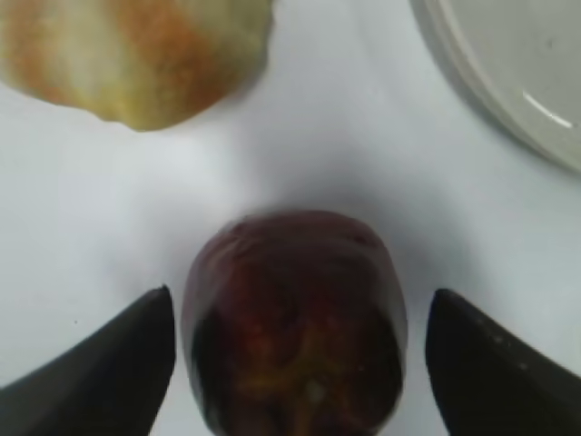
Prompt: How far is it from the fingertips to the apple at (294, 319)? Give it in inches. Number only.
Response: 1.2

